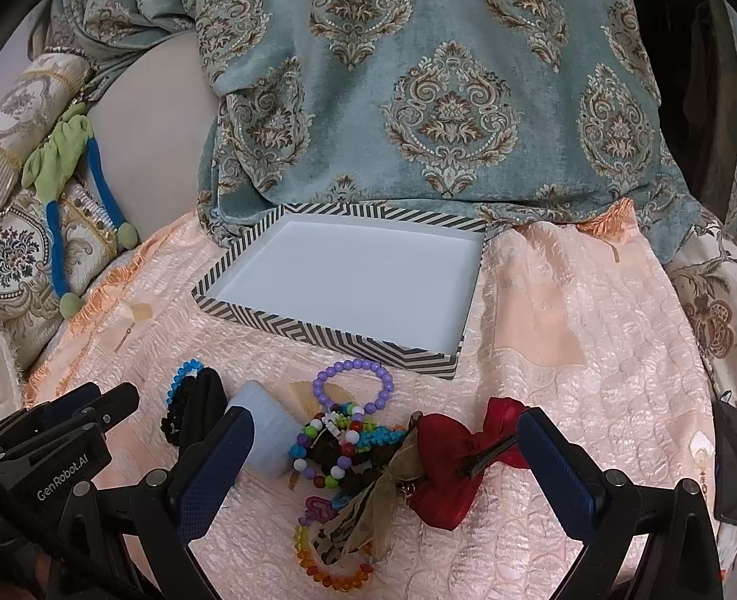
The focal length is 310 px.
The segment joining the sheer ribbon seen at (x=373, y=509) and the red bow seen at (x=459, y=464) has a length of 0.060 meters.
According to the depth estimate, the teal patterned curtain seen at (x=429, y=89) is 0.404 meters from the camera.
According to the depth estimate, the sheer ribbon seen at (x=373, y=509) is 0.157 meters from the camera.
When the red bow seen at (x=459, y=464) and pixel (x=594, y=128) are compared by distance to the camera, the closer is the red bow seen at (x=459, y=464).
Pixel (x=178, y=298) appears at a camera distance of 0.375 meters.
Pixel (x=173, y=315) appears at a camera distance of 0.353 meters.
